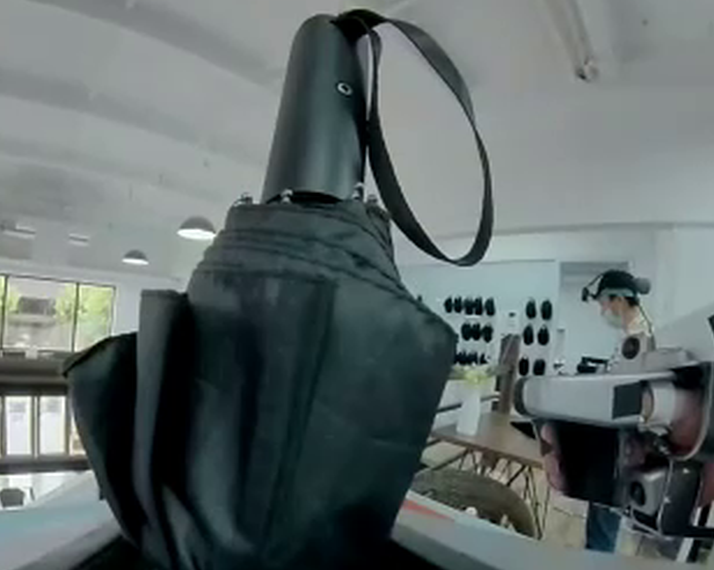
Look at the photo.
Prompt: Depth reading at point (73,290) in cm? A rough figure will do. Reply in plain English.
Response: From the viewpoint of this photo, point (73,290) is 558 centimetres away.

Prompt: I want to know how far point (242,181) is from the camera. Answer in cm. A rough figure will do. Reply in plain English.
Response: Point (242,181) appears at a camera distance of 537 centimetres.

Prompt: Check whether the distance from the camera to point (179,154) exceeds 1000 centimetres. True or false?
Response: false

